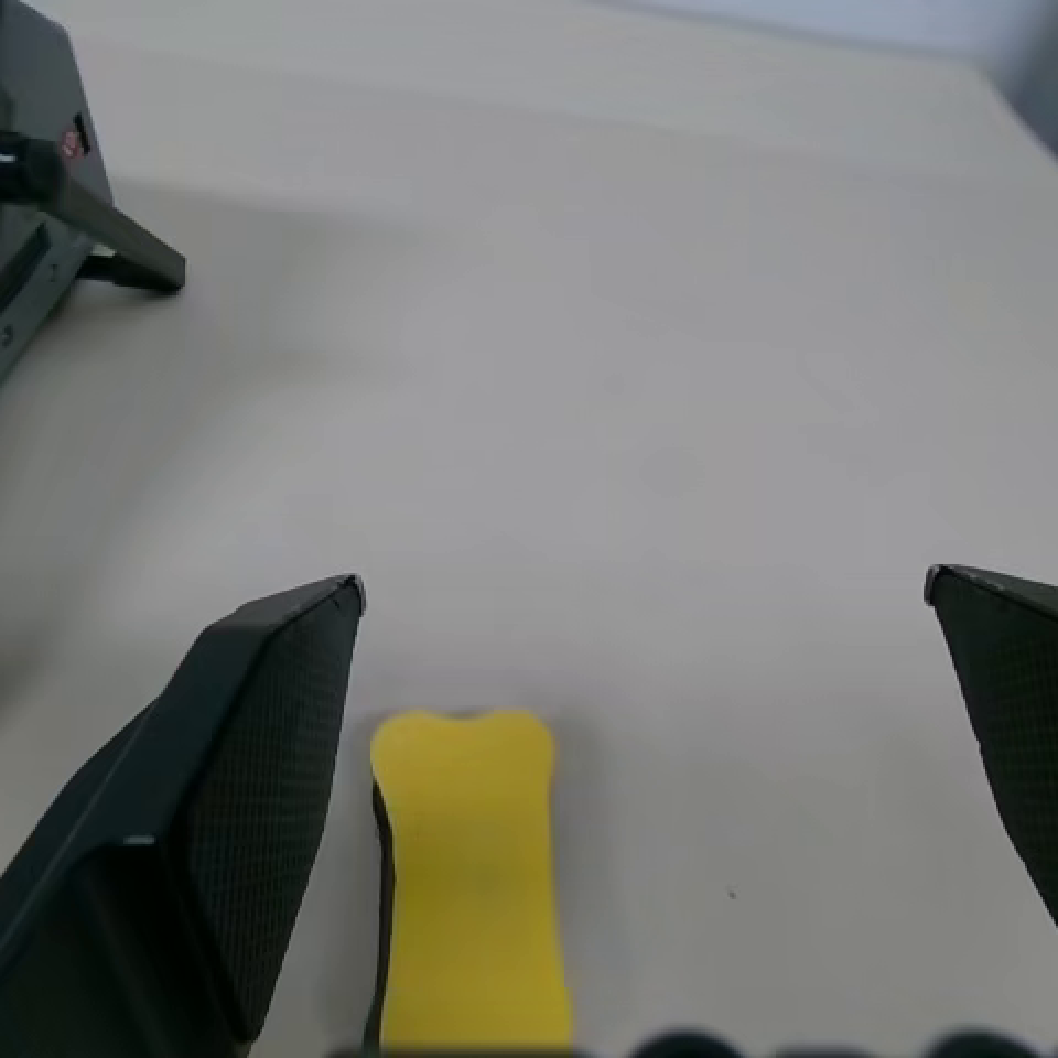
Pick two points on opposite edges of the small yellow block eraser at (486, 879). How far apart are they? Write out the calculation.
Physical size ≈ 2.8 cm
Opposite edges: (394, 882), (552, 878)
Size in pixels = √((552 - 394)² + (882 - 878)²) = 158 px
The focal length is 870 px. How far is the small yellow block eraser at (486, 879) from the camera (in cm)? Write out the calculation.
Distance from the camera = focal length × physical size / size in pixels = 870 × 2.8 / 158 = 15.4 cm
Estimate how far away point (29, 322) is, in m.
0.231
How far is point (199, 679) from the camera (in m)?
0.070
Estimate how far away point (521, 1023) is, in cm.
13.7
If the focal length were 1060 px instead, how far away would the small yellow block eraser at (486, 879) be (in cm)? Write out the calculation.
Distance from the camera = focal length × physical size / size in pixels = 1060 × 2.8 / 158 = 18.8 cm
